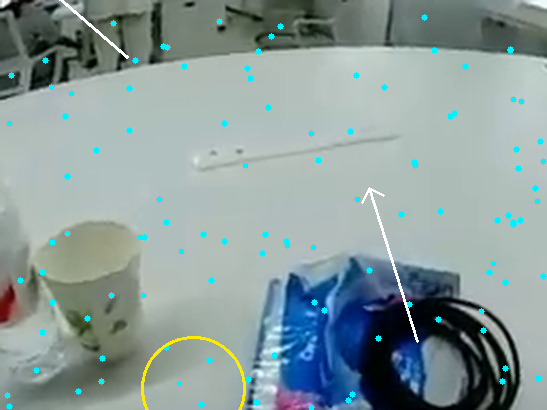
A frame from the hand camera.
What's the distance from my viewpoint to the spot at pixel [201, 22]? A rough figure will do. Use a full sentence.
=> The scene depth at the spot at pixel [201, 22] is 120 inches.
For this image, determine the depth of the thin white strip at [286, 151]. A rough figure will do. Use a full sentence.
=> The estimated depth of the thin white strip at [286, 151] from the camera is 23 inches.
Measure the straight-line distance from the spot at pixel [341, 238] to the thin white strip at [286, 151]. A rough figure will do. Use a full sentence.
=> The distance of the spot at pixel [341, 238] from the thin white strip at [286, 151] is about 8 inches.
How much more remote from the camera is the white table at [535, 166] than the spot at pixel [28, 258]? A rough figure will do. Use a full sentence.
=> Relative to the spot at pixel [28, 258], the white table at [535, 166] is further back by 13 inches.
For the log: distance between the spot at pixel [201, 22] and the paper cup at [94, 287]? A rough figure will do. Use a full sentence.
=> The actual distance between the spot at pixel [201, 22] and the paper cup at [94, 287] is close to 124 inches.
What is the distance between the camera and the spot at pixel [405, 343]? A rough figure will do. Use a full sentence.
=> The spot at pixel [405, 343] lies at roughly 11 inches from the camera.
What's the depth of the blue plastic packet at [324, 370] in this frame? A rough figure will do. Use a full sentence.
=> The blue plastic packet at [324, 370] sits 10 inches from the camera.
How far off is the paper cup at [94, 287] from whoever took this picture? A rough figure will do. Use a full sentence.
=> The camera's distance to the paper cup at [94, 287] comes out to 10 inches.
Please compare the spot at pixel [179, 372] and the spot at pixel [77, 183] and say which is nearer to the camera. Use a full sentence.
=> Of the two, the spot at pixel [179, 372] and the spot at pixel [77, 183], the one nearest the camera is the spot at pixel [179, 372].
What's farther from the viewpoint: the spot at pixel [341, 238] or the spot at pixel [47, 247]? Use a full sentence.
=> Depth comparison of the spot at pixel [341, 238] and the spot at pixel [47, 247]: the farther is the spot at pixel [341, 238].
